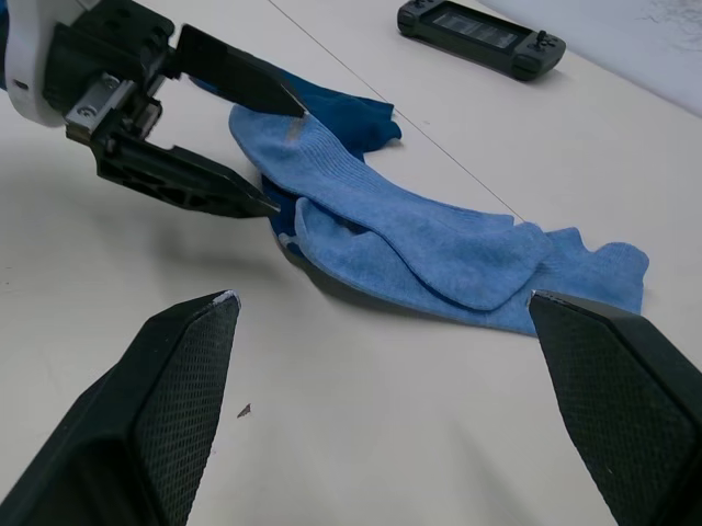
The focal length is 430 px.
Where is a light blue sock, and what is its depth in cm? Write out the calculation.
Position in the image: (472, 258)
Edges: (236, 139), (527, 281)
Span in pixels = √((527 − 236)² + (281 − 139)²) = 324 px
True span ≈ 20.2 cm
Depth = focal length × true span ÷ span in pixels = 430 × 20.2 ÷ 324 = 26.8 cm
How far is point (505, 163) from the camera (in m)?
0.37
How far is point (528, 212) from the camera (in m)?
0.32
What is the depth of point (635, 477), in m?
0.07
